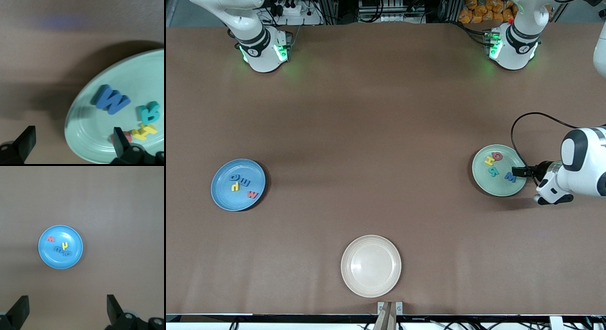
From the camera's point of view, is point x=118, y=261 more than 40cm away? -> Yes
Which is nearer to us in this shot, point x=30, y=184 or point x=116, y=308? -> Point x=116, y=308
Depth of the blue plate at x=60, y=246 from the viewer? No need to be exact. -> About 60cm
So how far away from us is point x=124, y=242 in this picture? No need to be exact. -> About 63cm
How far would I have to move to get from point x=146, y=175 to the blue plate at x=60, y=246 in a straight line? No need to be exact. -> About 50cm
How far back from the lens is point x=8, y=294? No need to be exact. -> About 62cm
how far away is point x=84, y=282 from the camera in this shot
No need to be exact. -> About 64cm
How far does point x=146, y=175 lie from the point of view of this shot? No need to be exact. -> About 59cm
